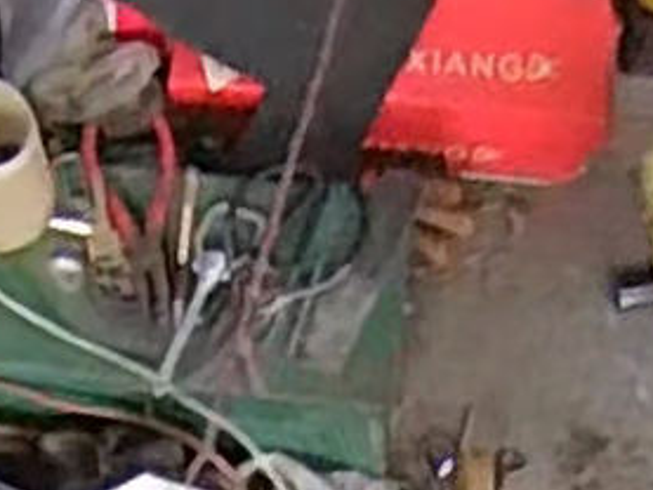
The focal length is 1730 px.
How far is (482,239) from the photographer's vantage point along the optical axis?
1.268 m

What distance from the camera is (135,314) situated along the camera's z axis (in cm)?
110.7

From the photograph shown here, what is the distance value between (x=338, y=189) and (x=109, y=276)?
0.518 ft

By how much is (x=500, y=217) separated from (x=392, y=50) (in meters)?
0.155

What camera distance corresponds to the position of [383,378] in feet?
3.764

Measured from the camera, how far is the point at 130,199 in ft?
3.725

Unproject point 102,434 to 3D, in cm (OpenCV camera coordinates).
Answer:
(-15.1, 12.8, 116.5)

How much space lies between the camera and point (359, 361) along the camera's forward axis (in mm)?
1134

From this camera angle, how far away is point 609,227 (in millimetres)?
1267

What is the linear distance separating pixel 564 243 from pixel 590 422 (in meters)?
0.129

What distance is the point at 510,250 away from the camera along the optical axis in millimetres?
1268

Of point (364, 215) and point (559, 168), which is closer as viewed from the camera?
point (364, 215)

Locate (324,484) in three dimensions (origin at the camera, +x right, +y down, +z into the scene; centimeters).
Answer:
(-0.2, 16.0, 117.0)

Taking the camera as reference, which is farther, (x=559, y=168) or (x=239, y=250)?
(x=559, y=168)

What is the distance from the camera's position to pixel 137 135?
47.19 inches

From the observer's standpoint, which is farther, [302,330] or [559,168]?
[559,168]

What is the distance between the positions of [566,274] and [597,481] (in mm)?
148

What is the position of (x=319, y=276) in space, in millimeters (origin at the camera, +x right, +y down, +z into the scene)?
(-5, 20, 1117)

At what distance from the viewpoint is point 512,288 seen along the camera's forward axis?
1264mm

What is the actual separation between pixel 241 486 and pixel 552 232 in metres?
0.302

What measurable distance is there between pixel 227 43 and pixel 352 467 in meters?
0.301
